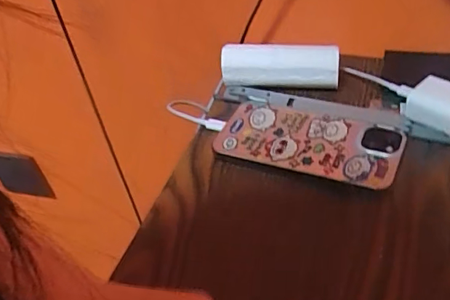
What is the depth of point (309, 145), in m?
0.370
